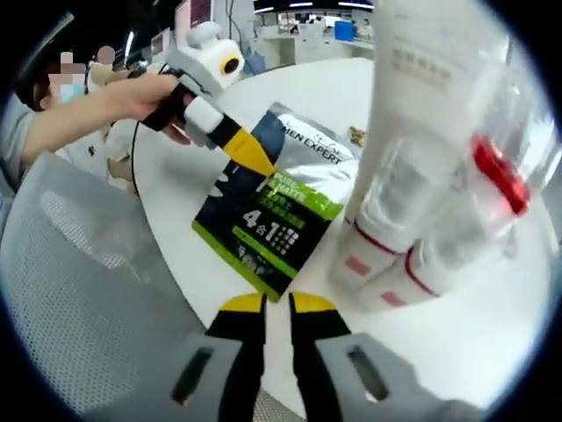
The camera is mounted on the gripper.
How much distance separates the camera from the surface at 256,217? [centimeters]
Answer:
It's about 15.5 cm away.
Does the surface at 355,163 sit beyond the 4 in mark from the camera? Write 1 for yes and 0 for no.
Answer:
1
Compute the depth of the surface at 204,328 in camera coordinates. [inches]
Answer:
Somewhere near 4.7 in.
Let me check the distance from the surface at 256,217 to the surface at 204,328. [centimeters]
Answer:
~10.6 cm
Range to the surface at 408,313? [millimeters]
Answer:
About 108 mm from the camera.
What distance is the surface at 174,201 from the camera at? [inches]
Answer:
Roughly 7.6 in.
